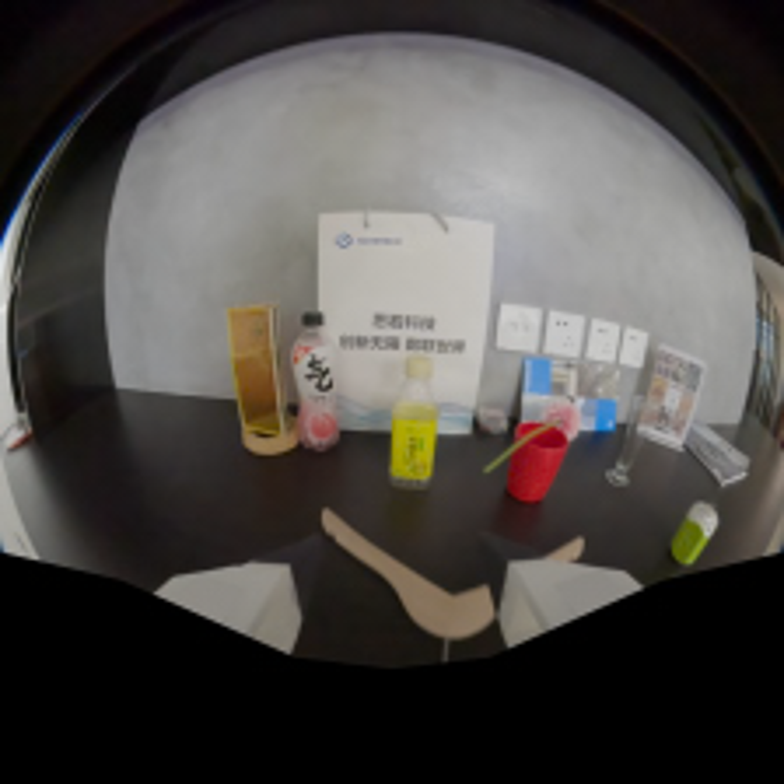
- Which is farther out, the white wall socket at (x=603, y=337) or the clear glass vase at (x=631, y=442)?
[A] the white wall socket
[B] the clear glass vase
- A
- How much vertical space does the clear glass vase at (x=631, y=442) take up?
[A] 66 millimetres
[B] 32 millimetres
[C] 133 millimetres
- C
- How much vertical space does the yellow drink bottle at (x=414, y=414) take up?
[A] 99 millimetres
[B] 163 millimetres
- B
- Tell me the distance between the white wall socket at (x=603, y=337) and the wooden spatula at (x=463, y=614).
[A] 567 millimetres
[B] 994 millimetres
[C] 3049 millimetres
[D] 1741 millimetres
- A
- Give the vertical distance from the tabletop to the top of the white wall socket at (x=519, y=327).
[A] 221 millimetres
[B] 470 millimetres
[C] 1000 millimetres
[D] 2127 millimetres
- A
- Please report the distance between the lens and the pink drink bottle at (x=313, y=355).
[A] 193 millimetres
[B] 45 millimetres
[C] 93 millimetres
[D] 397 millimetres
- D
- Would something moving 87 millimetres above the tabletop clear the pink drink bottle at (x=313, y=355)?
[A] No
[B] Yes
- A
